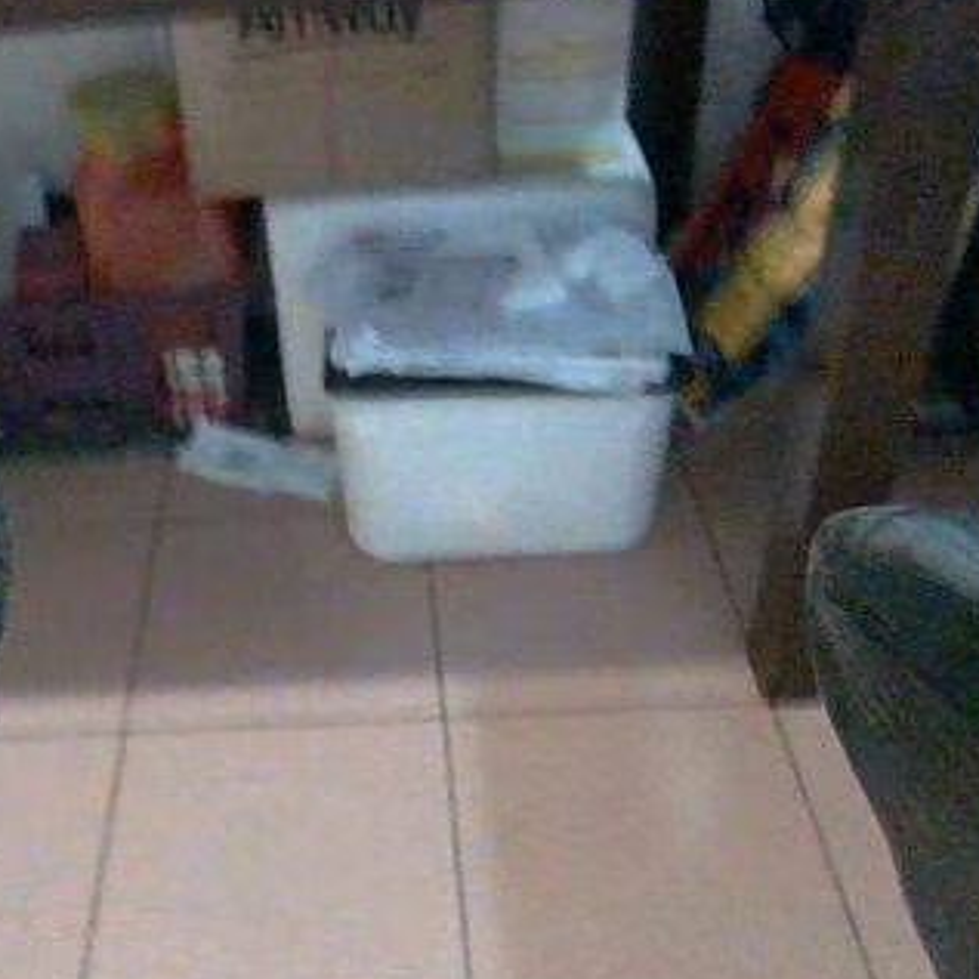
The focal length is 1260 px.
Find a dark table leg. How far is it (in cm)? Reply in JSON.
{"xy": [946, 4], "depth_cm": 69.6}
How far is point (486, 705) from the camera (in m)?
1.087
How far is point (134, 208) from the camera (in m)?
1.272
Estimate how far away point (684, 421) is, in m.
1.380
